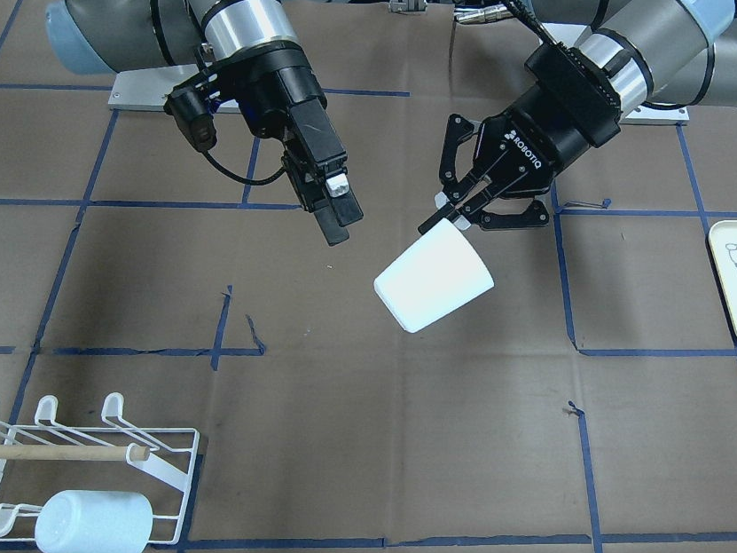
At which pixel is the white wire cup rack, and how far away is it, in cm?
(35, 465), 75.4 cm
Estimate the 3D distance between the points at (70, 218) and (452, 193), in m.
0.708
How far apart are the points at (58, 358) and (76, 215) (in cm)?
23.2
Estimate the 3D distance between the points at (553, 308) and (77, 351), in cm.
65.8
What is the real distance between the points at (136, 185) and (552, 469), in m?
0.752
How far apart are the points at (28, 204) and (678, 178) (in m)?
1.030
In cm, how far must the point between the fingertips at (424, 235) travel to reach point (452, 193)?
4.5
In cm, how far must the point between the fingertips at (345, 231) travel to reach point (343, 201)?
5.8
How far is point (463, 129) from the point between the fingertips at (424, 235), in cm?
9.9
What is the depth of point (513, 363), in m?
0.856
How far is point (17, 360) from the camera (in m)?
0.824
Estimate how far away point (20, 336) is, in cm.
83.7
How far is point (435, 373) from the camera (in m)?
0.837
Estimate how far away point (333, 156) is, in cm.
49.6
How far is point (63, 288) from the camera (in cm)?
87.6
